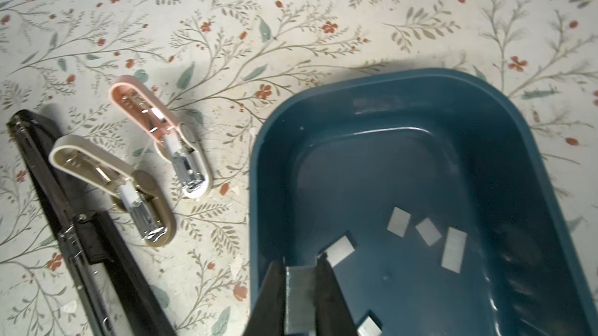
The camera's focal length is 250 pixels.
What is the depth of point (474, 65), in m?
0.219
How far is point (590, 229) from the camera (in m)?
0.175
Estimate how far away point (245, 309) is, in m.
0.200
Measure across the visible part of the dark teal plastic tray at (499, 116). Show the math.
Actual size ~ 16.7 cm
Edge pixels: (250, 214), (562, 214)
Apparent size = 562 - 250 = 312 px
